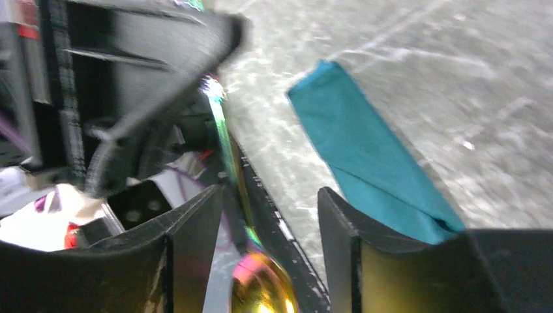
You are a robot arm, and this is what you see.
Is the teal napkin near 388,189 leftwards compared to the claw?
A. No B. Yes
A
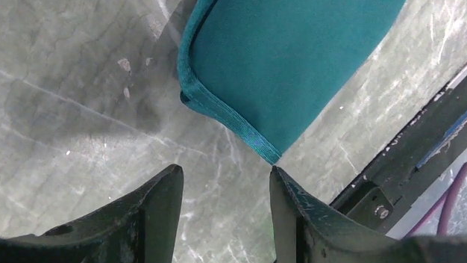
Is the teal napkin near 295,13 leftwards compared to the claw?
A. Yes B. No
B
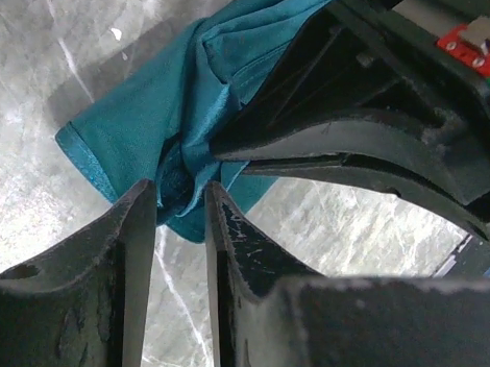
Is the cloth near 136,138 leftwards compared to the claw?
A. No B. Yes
B
